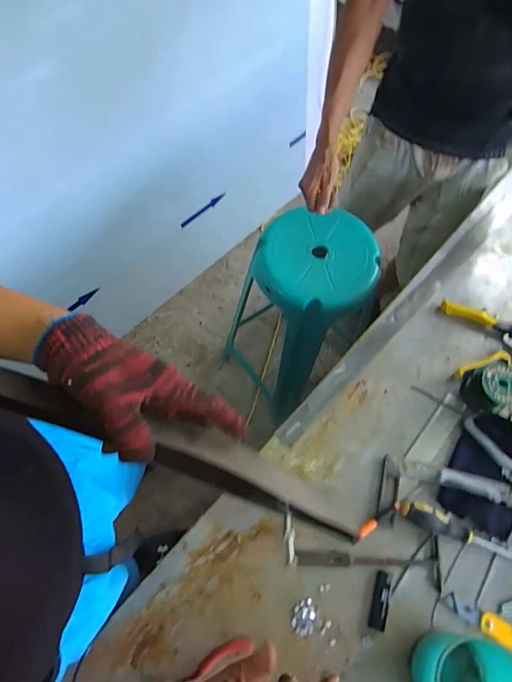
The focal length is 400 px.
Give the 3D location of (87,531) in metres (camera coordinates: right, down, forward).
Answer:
(-0.203, 0.231, 0.479)

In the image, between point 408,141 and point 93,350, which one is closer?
point 93,350

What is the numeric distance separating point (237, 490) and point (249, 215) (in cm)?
149.5

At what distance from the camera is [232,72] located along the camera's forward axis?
128.0 centimetres

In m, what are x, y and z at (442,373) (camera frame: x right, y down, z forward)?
(0.347, 0.062, 0.740)

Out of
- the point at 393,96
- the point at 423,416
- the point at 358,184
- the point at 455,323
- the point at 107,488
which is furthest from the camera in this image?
the point at 358,184

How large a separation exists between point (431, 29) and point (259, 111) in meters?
0.786

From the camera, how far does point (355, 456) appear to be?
0.662 metres

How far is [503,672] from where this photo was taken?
52.2 centimetres

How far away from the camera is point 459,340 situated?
772 millimetres

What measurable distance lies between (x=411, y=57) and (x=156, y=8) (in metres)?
0.608

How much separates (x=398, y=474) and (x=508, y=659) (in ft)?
0.886

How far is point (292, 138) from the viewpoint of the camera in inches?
65.86

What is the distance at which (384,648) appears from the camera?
558 mm

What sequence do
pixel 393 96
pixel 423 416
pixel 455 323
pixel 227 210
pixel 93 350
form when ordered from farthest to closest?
1. pixel 227 210
2. pixel 393 96
3. pixel 455 323
4. pixel 423 416
5. pixel 93 350

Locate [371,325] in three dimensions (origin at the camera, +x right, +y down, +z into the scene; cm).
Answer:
(22.7, -2.9, 78.4)

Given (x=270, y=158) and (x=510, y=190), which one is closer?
(x=510, y=190)

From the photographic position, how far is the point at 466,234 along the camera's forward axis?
2.909 feet

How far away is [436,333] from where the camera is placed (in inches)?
30.49

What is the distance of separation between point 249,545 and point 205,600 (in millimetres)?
97

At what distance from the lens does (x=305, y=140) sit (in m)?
1.748

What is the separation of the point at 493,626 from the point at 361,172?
39.98 inches

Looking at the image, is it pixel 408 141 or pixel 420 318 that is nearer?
pixel 420 318
